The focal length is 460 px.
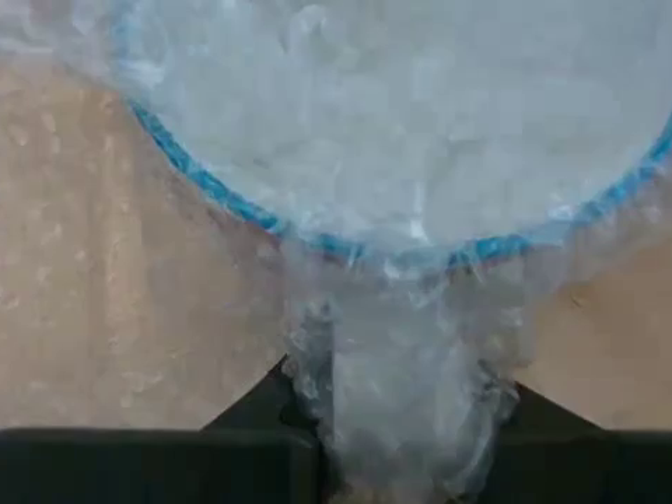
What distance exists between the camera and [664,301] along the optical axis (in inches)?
6.04

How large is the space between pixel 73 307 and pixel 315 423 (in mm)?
123

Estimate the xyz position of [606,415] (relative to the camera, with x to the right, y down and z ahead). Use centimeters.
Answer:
(7.9, 4.8, 13.4)

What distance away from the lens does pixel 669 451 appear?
3.5 cm

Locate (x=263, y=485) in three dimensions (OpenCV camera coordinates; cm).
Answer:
(-0.6, 1.8, 3.5)

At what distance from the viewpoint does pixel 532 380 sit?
139 millimetres

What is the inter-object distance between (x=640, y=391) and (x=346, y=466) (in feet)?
0.37

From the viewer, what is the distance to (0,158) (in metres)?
0.18

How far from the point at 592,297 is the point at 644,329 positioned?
1.8cm

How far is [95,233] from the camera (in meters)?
0.16

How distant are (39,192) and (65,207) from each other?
15 millimetres

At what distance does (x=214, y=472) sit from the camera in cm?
3.4

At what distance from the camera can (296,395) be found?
0.216ft

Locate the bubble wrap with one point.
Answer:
(398, 349)

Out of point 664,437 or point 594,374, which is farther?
point 594,374

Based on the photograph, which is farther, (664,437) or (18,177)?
(18,177)

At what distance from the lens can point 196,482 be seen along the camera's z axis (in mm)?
35
